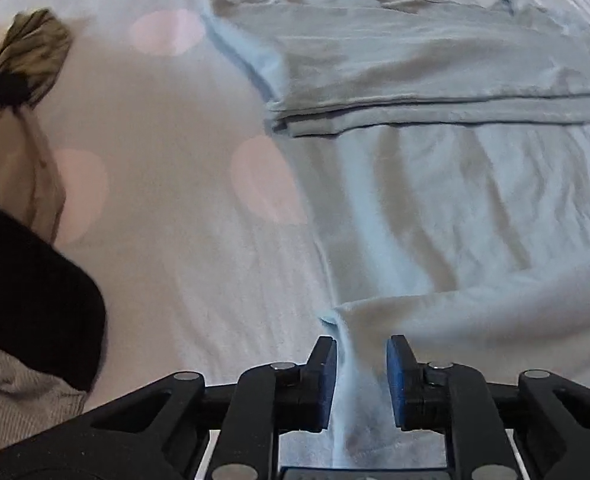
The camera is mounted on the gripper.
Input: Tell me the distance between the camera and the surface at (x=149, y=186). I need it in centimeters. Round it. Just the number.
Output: 27
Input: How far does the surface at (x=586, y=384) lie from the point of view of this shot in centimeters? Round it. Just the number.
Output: 22
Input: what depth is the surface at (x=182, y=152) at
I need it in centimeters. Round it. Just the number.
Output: 29
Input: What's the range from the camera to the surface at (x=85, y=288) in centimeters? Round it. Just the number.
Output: 22
